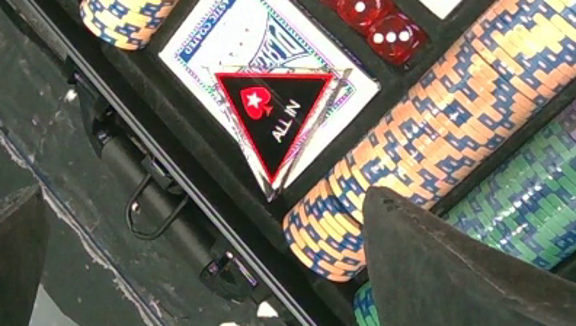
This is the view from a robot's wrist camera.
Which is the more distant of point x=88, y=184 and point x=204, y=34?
point x=88, y=184
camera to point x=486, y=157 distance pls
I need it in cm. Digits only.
25.6
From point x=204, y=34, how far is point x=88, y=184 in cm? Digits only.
13.7
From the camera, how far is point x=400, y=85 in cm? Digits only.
26.6
